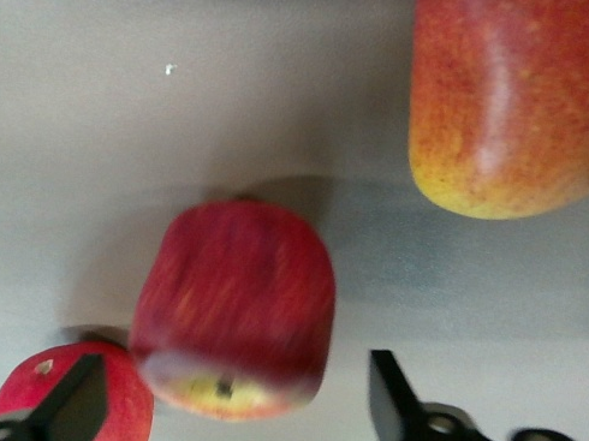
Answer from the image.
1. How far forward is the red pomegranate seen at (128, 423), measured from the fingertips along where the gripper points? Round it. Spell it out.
Two inches
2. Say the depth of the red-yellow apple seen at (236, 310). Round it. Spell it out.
Five inches
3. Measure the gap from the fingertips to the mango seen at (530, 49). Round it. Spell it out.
Five inches
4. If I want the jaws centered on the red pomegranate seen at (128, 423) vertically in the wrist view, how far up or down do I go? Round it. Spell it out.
Down two inches
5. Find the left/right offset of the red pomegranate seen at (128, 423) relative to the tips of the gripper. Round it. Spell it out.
Left two inches
